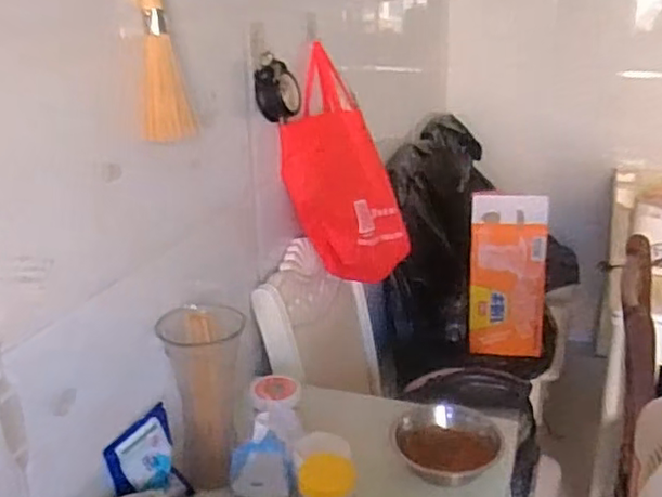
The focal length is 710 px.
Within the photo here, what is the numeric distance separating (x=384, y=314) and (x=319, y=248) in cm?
70.5

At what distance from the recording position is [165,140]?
879mm

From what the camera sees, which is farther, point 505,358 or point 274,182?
point 505,358

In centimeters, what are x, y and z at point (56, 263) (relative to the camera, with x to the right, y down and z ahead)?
(-29.3, 1.6, 76.0)

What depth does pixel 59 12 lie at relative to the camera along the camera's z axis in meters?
0.736

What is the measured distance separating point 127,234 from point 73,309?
0.407 feet

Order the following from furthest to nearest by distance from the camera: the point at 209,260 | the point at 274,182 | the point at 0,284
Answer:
the point at 274,182
the point at 209,260
the point at 0,284

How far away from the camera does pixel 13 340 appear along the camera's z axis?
2.341ft

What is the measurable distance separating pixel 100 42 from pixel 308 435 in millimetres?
598

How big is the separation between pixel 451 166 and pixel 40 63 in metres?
1.555

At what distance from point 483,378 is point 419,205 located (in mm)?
754

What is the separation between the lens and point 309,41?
1338mm

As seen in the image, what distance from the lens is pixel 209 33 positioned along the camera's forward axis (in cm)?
98.5

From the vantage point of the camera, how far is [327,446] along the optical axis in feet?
3.331

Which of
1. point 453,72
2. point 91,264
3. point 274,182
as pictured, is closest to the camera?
point 91,264

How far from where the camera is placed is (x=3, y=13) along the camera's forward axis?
0.667 metres

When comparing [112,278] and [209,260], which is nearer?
[112,278]

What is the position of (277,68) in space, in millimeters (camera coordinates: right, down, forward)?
(-87, -294, 1158)

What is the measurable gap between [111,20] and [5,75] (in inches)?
7.09

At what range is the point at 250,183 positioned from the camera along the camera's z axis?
1192mm

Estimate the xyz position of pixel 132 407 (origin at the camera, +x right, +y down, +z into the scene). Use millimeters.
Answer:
(-258, 207, 925)

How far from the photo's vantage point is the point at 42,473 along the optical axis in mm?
779

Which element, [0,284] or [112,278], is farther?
[112,278]
